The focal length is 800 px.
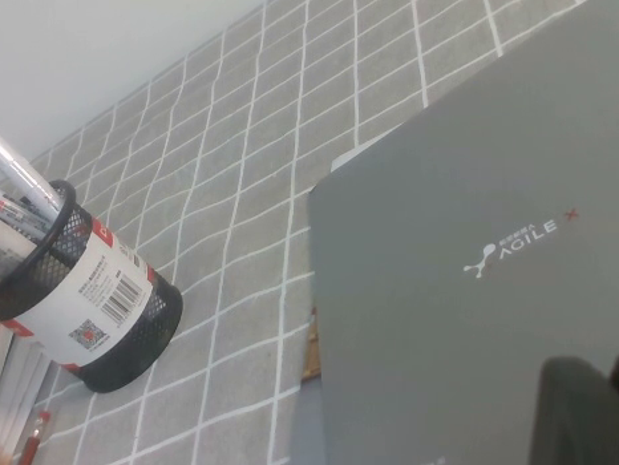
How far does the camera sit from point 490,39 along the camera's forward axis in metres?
0.48

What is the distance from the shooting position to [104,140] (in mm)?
748

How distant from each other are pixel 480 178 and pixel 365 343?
0.10 m

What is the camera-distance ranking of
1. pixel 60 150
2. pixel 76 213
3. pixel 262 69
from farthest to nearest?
pixel 60 150 → pixel 262 69 → pixel 76 213

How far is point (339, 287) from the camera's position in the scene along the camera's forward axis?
0.40m

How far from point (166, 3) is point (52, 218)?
37.2 centimetres

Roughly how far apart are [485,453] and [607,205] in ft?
0.38

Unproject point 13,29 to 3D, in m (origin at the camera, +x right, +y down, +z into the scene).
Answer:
(-0.268, -0.183, 0.736)

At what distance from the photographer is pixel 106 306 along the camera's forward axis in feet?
1.41

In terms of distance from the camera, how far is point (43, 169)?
2.610 feet

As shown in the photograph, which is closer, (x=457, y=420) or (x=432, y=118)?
(x=457, y=420)

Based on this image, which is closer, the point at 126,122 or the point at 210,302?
the point at 210,302

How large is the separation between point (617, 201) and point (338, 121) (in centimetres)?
23.1

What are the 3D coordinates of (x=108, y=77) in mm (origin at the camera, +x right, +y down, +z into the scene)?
(-194, -149, 780)

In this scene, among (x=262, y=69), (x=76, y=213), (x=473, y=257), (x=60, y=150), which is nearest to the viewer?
(x=473, y=257)

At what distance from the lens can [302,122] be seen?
1.812ft

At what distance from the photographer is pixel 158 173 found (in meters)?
0.63

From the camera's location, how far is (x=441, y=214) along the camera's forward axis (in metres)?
0.39

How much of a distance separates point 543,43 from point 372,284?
6.18 inches

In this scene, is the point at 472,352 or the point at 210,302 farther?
the point at 210,302

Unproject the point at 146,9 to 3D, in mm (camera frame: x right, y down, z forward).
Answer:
(-147, -201, 738)

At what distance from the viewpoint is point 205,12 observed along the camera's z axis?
741mm

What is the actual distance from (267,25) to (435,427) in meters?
0.47
